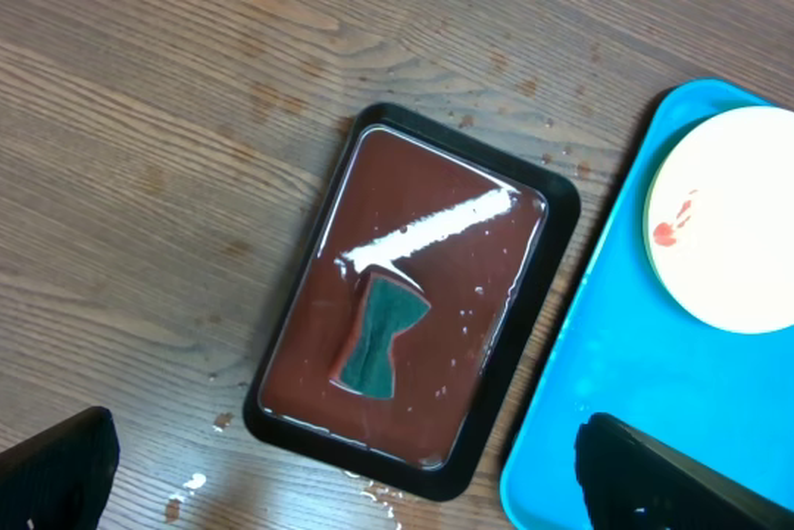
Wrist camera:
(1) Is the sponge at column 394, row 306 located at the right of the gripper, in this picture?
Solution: Yes
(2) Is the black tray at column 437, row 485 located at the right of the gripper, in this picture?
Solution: Yes
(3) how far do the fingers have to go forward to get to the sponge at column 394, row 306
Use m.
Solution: 0.269
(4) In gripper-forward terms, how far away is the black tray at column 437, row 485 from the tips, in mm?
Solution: 203
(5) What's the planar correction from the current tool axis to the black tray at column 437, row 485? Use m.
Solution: right: 0.073 and down: 0.263
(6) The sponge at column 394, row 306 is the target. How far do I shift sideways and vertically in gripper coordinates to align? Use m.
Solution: right: 0.038 and down: 0.132
